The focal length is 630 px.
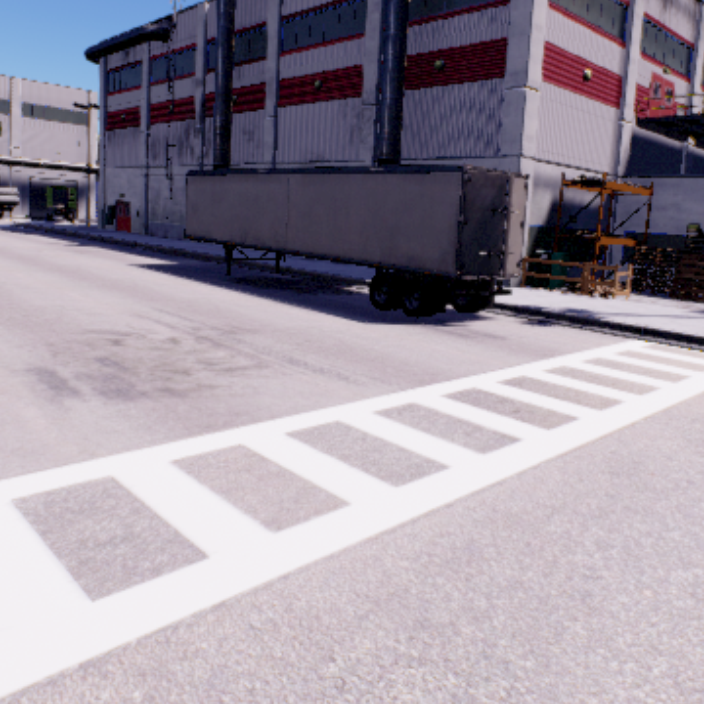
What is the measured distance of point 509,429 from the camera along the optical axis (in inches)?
316

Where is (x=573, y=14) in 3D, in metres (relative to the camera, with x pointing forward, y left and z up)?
(23.06, -8.88, 13.53)

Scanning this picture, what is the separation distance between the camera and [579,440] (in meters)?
7.70

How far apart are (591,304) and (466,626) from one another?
16.9m

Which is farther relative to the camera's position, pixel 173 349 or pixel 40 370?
pixel 173 349

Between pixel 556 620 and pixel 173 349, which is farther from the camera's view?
pixel 173 349

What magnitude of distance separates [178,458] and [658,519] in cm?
471

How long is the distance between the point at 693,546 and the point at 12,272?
2207 centimetres

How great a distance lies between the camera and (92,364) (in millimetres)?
10329

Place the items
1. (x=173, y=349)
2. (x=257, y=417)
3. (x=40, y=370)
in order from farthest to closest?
(x=173, y=349) > (x=40, y=370) > (x=257, y=417)

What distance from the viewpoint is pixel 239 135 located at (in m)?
36.3

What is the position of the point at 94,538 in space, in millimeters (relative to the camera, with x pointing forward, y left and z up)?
(5177, 1950, -1393)

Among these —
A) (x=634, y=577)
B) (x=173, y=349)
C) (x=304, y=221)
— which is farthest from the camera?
(x=304, y=221)

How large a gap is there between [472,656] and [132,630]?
2073 millimetres

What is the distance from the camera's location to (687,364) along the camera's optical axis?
1234 cm

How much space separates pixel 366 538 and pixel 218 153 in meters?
33.1

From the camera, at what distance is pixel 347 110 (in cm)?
2918

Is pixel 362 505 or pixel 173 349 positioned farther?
pixel 173 349

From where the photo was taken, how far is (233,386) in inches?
372

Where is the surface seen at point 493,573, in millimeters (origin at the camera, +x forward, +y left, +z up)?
(4814, -1079, -1627)

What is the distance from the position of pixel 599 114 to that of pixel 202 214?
57.4ft

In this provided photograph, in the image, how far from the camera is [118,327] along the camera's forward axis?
13367 millimetres

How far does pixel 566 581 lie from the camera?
473 centimetres
